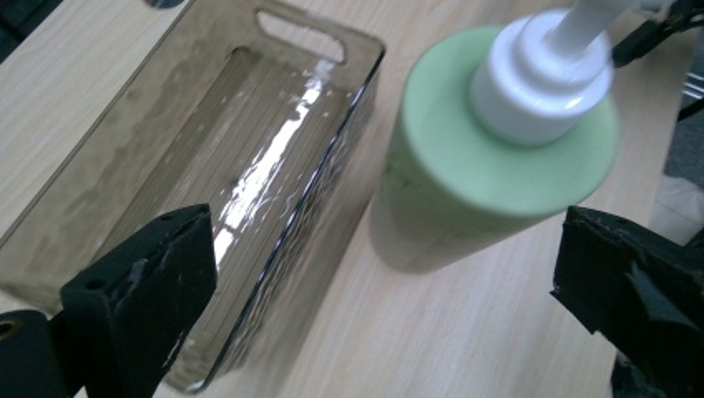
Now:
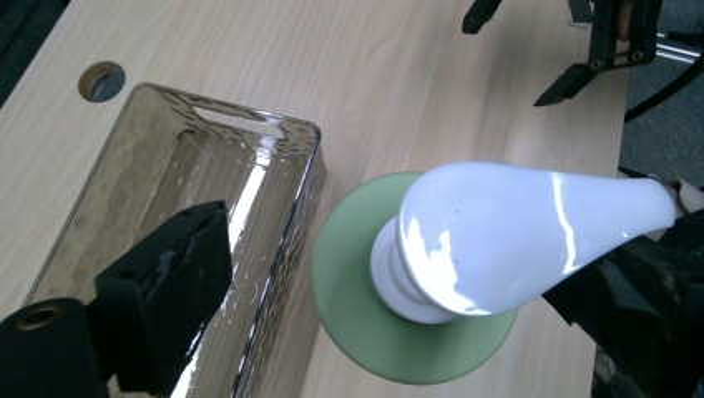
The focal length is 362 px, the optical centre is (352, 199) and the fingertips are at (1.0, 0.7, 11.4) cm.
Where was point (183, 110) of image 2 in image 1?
[246, 18]
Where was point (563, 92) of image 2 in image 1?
[632, 50]
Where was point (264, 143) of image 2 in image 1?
[319, 69]
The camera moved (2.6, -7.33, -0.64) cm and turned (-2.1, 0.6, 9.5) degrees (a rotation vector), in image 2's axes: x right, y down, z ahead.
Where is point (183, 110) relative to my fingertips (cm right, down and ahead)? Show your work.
Match in image 1: (246, 18)
Lens distortion: small
Corrected for the turn = (246, 18) rotated by (2.1, -0.6, -9.5) degrees = (210, 21)
Parallax in y = 21 − 110 = -89 px
Pixels from centre = 21 − 199 = -178 px
Depth = (focal length × move down − pixels from centre × move ahead) / parallax = (362 × (-7.33) − (-178) × (-0.64)) / (-89) = (-2653.46 − 113.92) / (-89) = -2767.38 / (-89) = 31.1 cm
Right of the camera ≈ -14.6 cm
Down from the camera ≈ -7.7 cm
From the fingertips = (right, down, depth) − fingertips = (-14.6, -7.7, 31.1) − (1.0, 0.7, 11.4) = (-15.6, -8.4, 19.7) cm
If I closed now, would that point be between the fingertips? no
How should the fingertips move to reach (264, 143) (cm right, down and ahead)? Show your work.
Match in image 1: (319, 69)
Lens distortion: small
Corrected for the turn = (319, 69) rotated by (2.1, -0.6, -9.5) degrees = (292, 61)
Parallax in y = 61 − 143 = -82 px
Pixels from centre = 61 − 199 = -138 px
Depth = (focal length × move down − pixels from centre × move ahead) / parallax = (362 × (-7.33) − (-138) × (-0.64)) / (-82) = (-2653.46 − 88.32) / (-82) = -2741.78 / (-82) = 33.4 cm
Right of the camera = (x − centre x) × depth / focal length = (264 − 352) × 33.4 / 362 = -8.1 cm
Down from the camera = (y − centre y) × depth / focal length = (143 − 199) × 33.4 / 362 = -5.2 cm
From the fingertips = (right, down, depth) − fingertips = (-8.1, -5.2, 33.4) − (1.0, 0.7, 11.4) = (-9.1, -5.9, 22.0) cm
If I closed now, would that point be between the fingertips? no
